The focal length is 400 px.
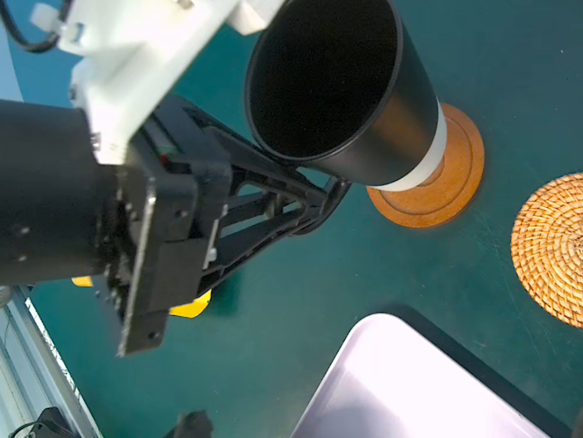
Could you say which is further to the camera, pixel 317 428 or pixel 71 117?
pixel 317 428

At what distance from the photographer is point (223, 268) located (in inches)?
6.94

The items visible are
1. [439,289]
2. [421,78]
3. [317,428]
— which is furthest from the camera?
[317,428]

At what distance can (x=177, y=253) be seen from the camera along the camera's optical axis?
0.14 meters

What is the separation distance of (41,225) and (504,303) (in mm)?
279

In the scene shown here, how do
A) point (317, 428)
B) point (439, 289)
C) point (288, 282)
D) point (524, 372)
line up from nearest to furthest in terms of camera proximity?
1. point (524, 372)
2. point (439, 289)
3. point (317, 428)
4. point (288, 282)

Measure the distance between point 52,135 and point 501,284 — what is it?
282 mm

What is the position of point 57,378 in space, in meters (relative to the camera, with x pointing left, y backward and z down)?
(0.265, -0.559, 0.176)

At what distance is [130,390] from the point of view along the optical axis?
483 millimetres

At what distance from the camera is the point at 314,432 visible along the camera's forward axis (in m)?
0.34

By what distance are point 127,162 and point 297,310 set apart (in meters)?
0.27

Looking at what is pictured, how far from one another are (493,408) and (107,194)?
273mm

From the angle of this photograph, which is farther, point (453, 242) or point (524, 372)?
point (453, 242)

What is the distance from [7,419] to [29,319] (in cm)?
11.0

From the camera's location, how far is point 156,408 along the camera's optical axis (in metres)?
0.46

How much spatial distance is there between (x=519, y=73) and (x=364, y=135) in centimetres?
22.3

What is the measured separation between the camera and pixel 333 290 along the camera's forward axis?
366 mm

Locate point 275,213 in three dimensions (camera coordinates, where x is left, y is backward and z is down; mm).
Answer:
(5, -197, -3)

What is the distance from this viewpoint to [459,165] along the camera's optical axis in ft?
1.02

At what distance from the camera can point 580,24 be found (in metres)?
0.28

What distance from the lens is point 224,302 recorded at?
17.21 inches

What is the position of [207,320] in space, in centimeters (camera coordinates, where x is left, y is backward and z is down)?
(7.9, -44.5, 9.7)

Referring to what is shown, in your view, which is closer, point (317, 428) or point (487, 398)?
point (487, 398)
